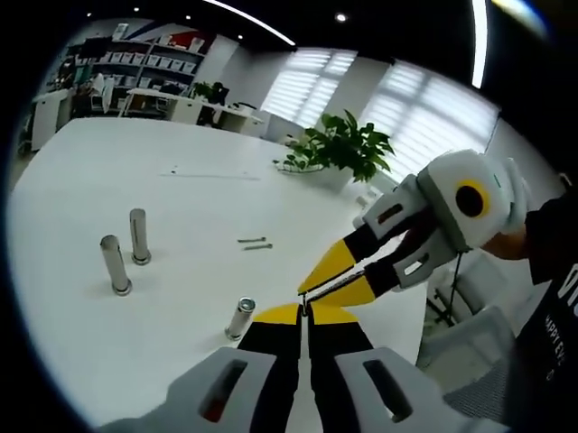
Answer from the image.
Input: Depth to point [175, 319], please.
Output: Approximately 5.5 in.
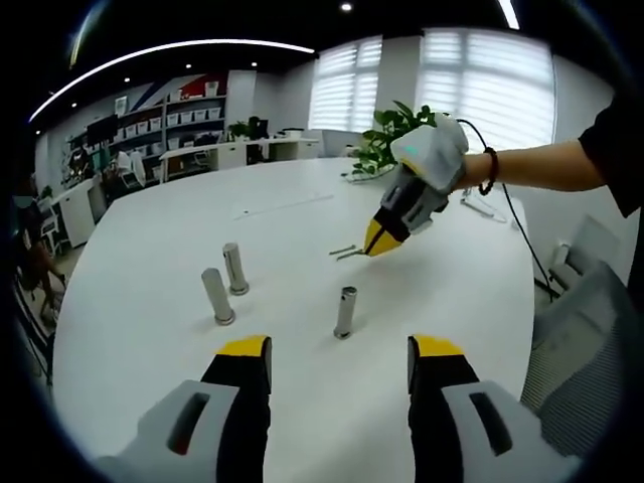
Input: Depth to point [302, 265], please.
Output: Approximately 12.4 in.
